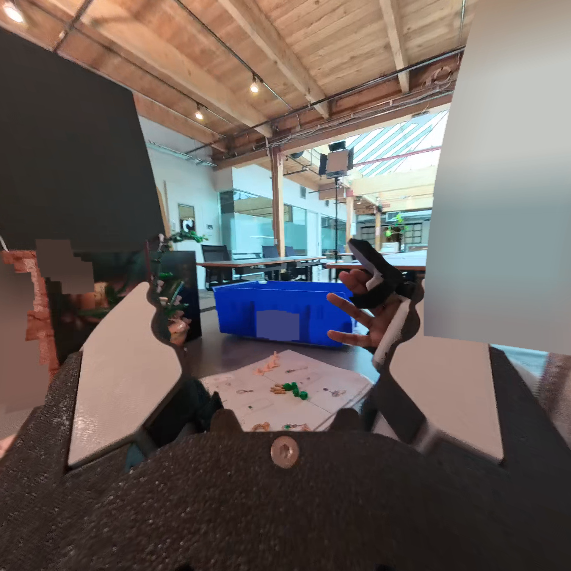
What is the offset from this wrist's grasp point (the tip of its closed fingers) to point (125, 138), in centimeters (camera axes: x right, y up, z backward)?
(-36.5, 32.5, -40.0)

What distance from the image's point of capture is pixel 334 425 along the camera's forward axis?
0.191ft

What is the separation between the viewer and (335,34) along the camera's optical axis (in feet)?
9.473

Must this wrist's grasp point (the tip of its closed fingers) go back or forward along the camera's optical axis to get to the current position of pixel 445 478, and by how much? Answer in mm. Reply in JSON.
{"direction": "back", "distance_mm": 99}

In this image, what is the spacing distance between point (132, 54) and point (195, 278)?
4.362m

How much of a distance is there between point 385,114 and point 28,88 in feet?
15.016

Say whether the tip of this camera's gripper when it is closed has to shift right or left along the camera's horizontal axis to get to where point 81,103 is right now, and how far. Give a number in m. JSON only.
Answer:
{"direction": "left", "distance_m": 0.416}

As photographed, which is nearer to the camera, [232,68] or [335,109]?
[232,68]

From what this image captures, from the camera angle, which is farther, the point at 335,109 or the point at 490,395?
the point at 335,109

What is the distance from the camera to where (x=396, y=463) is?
0.156 feet

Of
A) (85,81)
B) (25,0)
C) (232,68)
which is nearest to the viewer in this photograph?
(85,81)

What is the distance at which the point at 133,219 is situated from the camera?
1.705 ft

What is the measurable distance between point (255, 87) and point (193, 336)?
421.7cm

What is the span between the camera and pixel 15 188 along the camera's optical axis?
383mm

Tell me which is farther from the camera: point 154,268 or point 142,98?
point 142,98

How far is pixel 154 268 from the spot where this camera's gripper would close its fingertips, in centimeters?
32.1

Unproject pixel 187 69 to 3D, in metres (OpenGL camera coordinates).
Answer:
(-1.309, 2.891, -3.210)

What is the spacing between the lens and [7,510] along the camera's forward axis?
0.046 meters

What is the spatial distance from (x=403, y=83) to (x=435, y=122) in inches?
53.11

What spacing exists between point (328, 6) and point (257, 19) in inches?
30.62

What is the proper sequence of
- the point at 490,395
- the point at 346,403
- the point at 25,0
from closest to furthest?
the point at 490,395, the point at 346,403, the point at 25,0

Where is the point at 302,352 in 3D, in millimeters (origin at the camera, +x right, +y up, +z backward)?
(32, -122, -439)

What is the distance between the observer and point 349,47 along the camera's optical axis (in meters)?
3.070

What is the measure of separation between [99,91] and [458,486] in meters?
0.798

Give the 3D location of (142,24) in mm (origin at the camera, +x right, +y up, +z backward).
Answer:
(-1618, 2943, -2702)

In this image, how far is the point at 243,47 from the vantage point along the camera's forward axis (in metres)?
3.032

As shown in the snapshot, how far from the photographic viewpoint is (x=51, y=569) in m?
0.038
